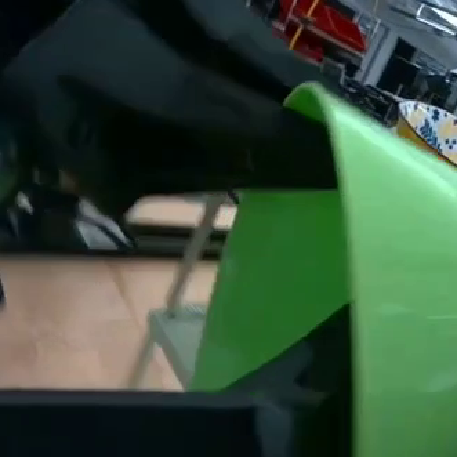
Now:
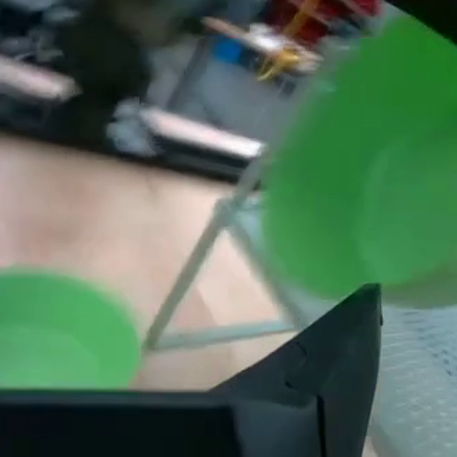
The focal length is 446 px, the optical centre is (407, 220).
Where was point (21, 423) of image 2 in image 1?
on the gripper
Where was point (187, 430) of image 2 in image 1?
on the gripper
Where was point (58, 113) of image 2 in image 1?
[23, 223]
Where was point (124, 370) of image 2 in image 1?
out of view
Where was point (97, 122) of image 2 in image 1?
[62, 225]
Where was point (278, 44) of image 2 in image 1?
hidden
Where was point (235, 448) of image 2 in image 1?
on the gripper
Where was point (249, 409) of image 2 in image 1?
on the gripper
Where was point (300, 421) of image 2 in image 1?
on the gripper
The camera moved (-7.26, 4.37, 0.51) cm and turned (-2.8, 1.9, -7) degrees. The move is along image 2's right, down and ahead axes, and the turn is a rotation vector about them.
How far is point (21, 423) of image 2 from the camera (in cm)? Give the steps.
Match in image 1: it moves with the camera, so can't triangulate
Estimated depth ≈ 3.5 cm
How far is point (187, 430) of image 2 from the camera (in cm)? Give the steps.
Match in image 1: it moves with the camera, so can't triangulate
Estimated depth ≈ 3.5 cm
